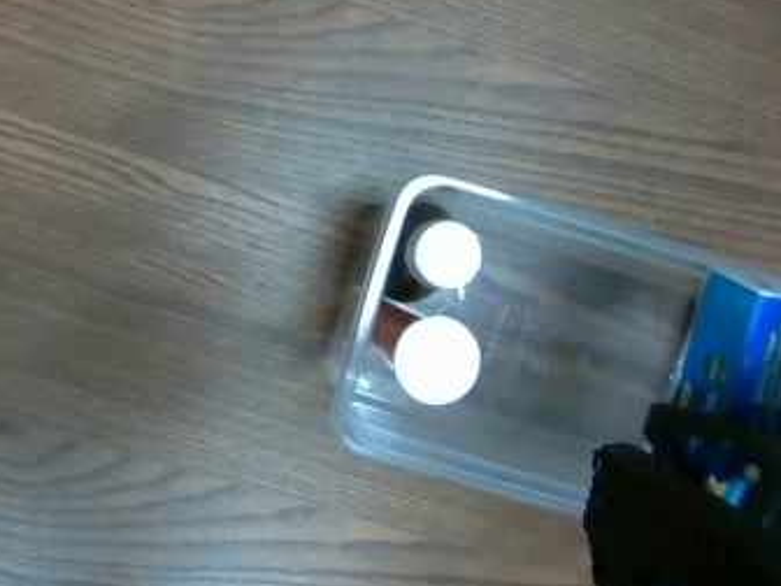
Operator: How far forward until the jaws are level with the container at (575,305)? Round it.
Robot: approx. 31 centimetres
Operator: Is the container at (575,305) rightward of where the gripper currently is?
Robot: yes
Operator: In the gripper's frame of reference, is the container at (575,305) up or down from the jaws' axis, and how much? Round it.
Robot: 18 centimetres down
